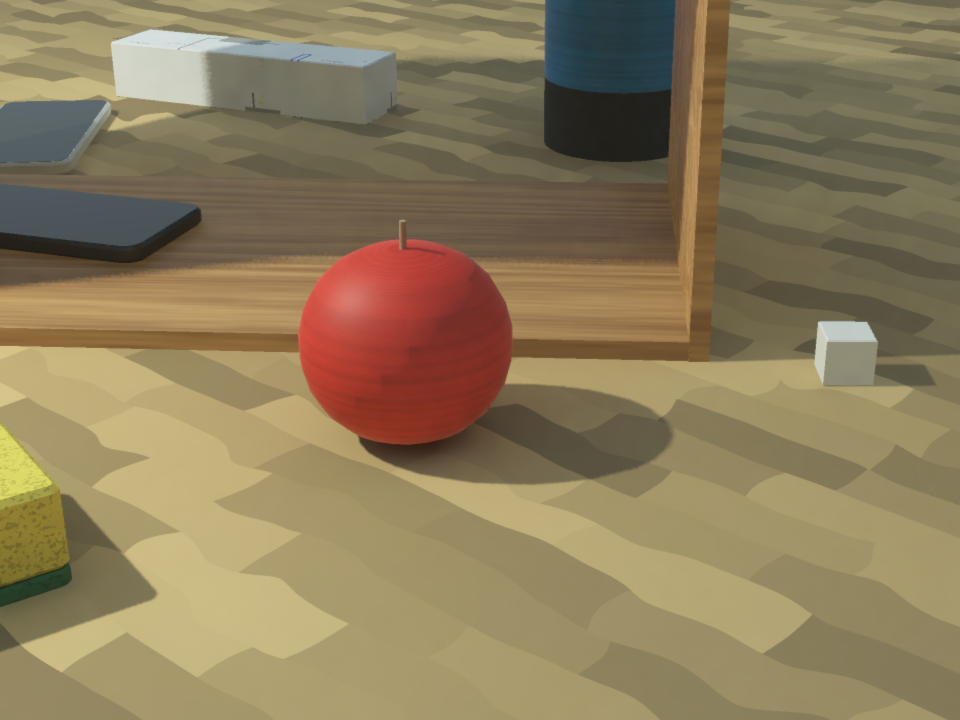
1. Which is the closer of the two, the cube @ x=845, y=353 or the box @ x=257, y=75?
I'd say the cube.
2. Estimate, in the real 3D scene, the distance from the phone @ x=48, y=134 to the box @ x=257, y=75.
Looks like 139 mm.
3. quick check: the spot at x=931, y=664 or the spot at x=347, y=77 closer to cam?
The spot at x=931, y=664 is in front.
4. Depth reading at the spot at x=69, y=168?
It's roughly 842 mm from the lens.
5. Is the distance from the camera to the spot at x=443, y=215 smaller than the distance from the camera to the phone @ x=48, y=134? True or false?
true
